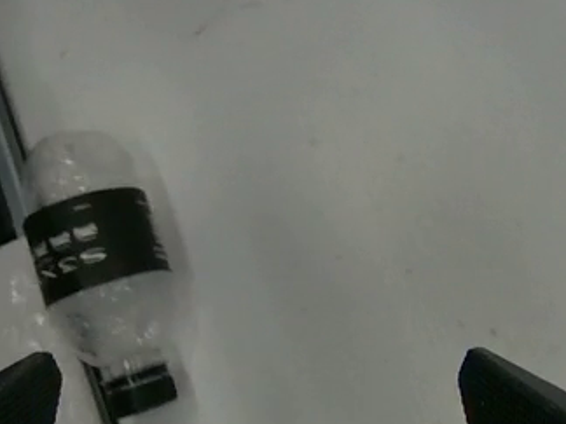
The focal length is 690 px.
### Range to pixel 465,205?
approx. 0.351 m

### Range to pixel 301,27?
approx. 0.389 m

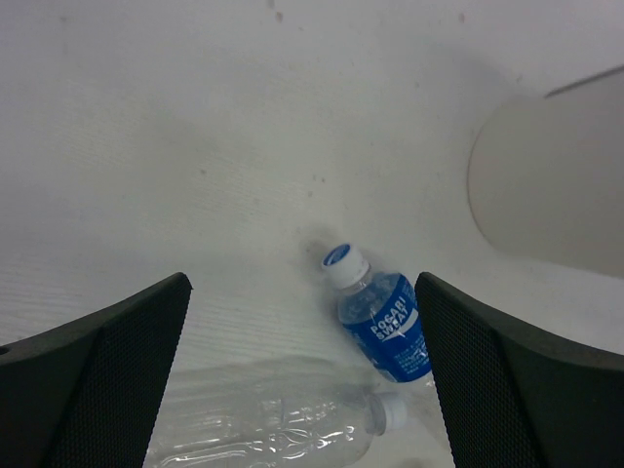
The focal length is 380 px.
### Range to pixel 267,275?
approx. 0.295 m

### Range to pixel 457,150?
approx. 0.357 m

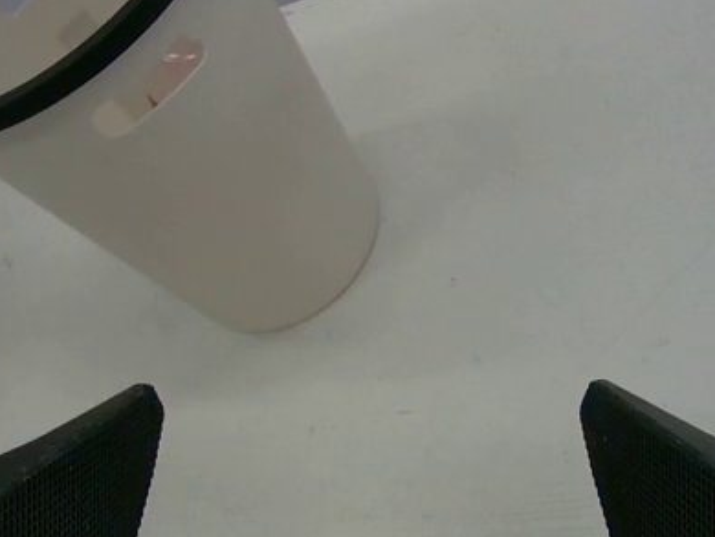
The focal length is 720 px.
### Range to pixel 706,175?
approx. 0.427 m

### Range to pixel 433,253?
approx. 0.478 m

